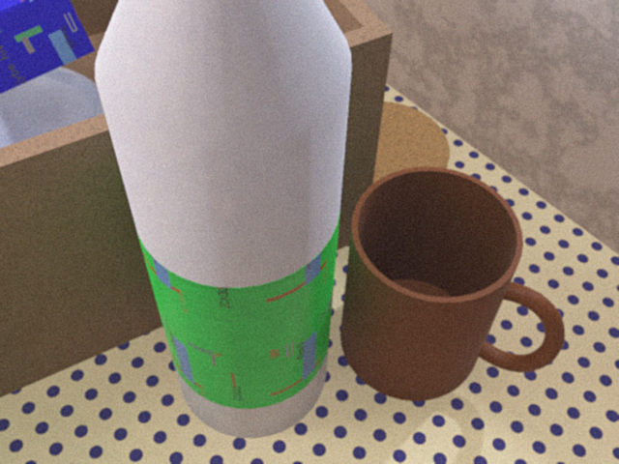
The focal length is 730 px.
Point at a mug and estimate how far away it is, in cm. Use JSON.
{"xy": [435, 257], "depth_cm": 44.9}
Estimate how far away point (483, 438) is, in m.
0.414
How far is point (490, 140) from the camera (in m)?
0.757
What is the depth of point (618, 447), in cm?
41.3
